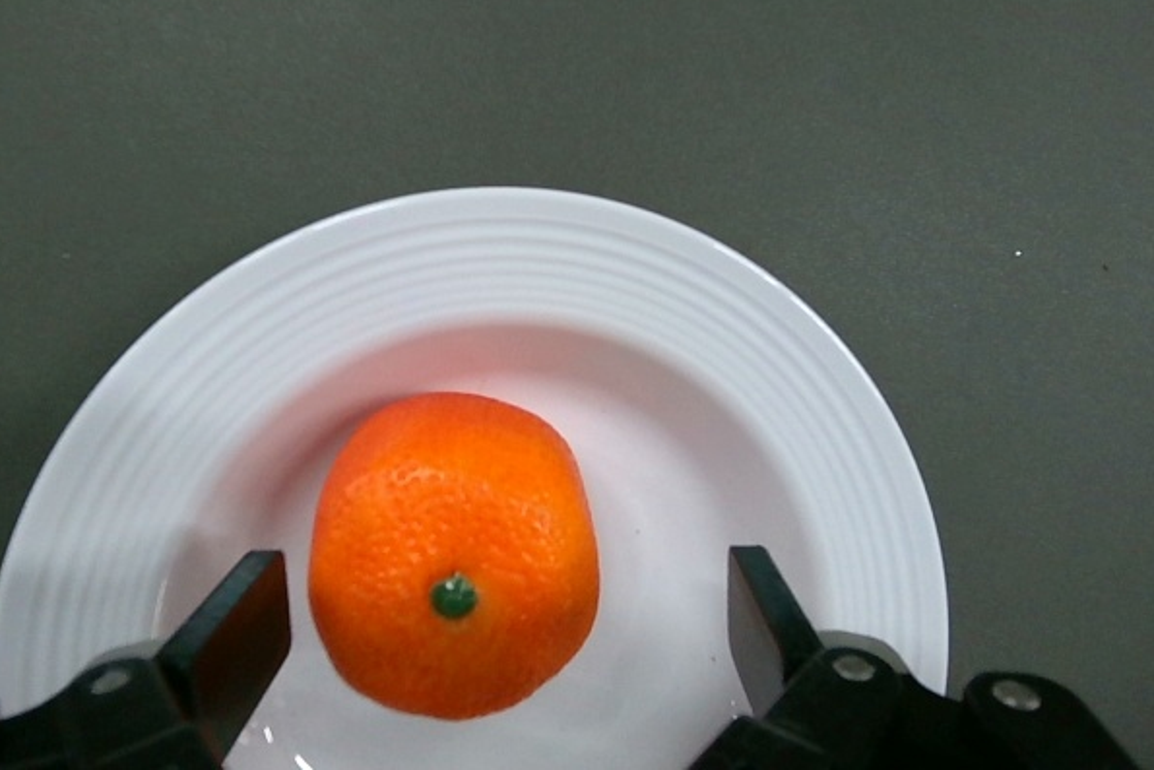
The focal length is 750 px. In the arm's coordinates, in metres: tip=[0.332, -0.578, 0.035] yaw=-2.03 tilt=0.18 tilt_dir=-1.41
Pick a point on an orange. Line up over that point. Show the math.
Orange: pixel (456, 571)
Where the gripper would land: (511, 597)
Gap right in the image ≈ -0.012 m
Gap up in the image ≈ 0.015 m
Image right, in the arm's axes = (cos(yaw), sin(yaw)) = (cos(-2.03), sin(-2.03)) = (-0.443, -0.896)
Image up, in the arm's axes = (-sin(yaw), cos(yaw)) = (0.896, -0.443)
Move = gap right · image right + gap up · image up = -0.012 · (-0.443, -0.896) + 0.015 · (0.896, -0.443) = (0.019, 0.004) m
New position = tip + move = (0.332, -0.578) + (0.019, 0.004) = (0.351, -0.574) m
Length of the move = √(0.019² + 0.004²) = 0.019 m
Already lined up (within 0.02 m)? 0.019 < 0.02, so yes
